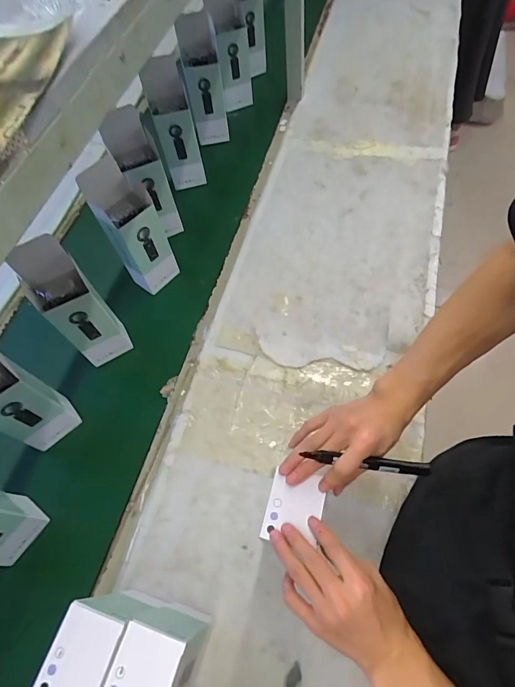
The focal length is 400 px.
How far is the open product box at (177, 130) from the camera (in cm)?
88.2
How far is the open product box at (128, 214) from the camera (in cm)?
73.7
